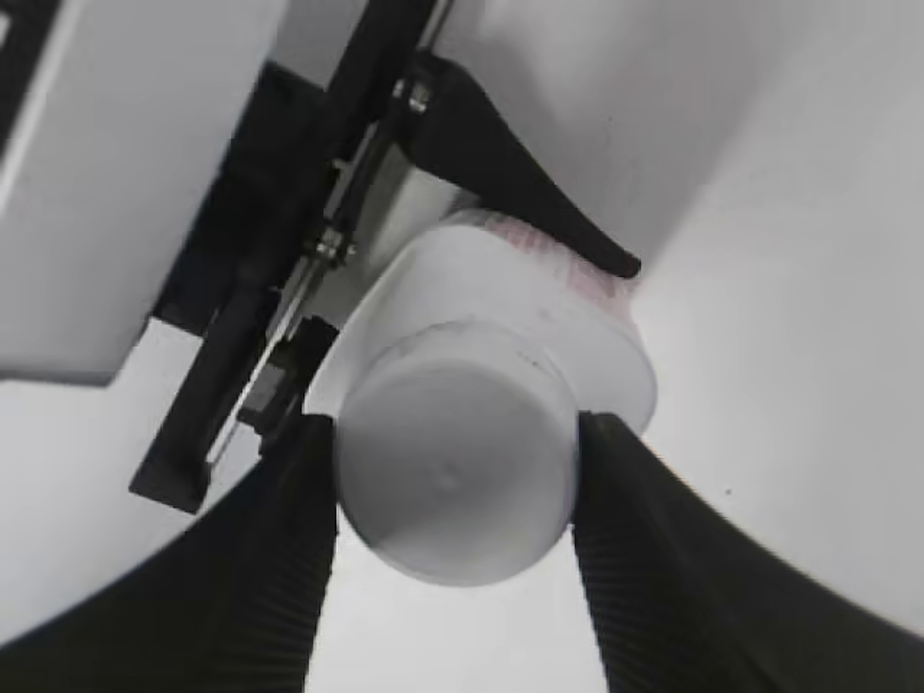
Input: what depth is the white cap at x=451, y=469 at
[inches]
Output: About 4.2 inches.
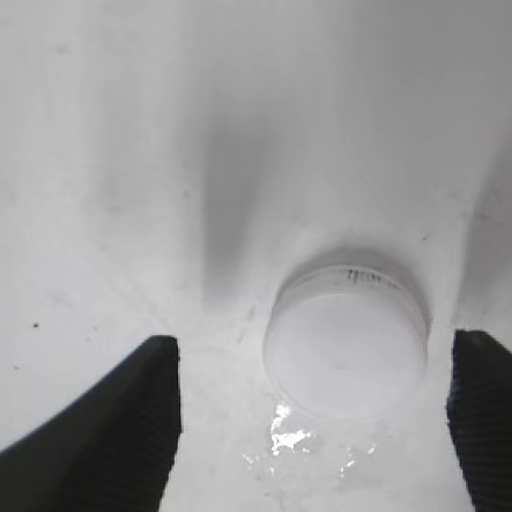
Input: what depth is the cap at x=344, y=340 at
[inches]
Output: About 5.1 inches.
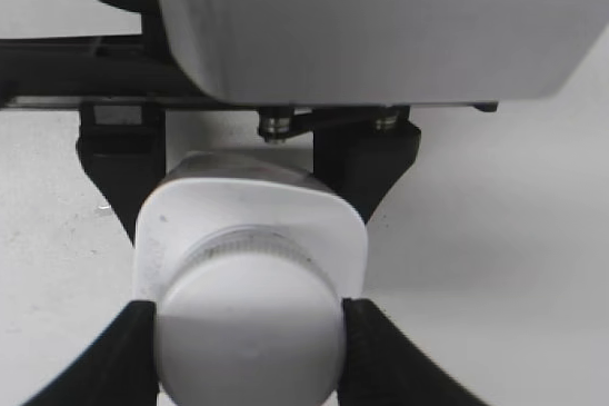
Input: what depth is the cap at
[inches]
Output: About 4.2 inches.
